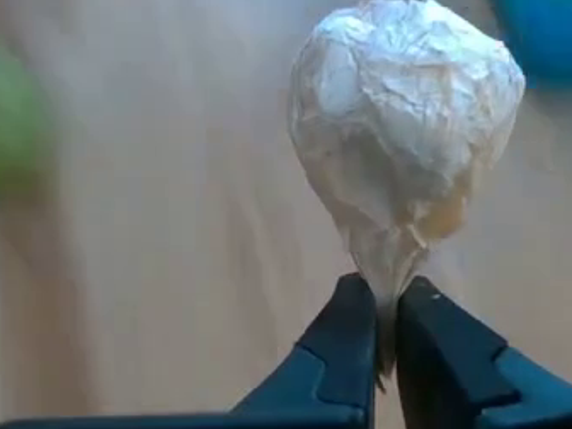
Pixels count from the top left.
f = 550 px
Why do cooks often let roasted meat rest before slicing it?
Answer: Resting helps the meat keep more of its juices when it is cut.
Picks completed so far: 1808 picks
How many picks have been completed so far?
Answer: 1808 picks
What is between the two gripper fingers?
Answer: The narrow, papery stem of the bulb is between them.
How far away does the spot at [68, 162] sit from the point where this was shot?
Answer: 24.4 cm.
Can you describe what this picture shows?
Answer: A dark two-fingered gripper holds a papery, whitish garlic bulb by its stem above a pale wooden surface, with a blurry green object on the left and a blue one at the top right.
What's the depth of the papery garlic bulb at [404, 92] in this frame?
Answer: It's roughly 8.4 cm from the lens.
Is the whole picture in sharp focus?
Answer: No, the image is rather soft, and the green object at the left edge is especially blurry.
The spot at [564, 186] is it farther from camera than the spot at [361, 371]?
Answer: yep
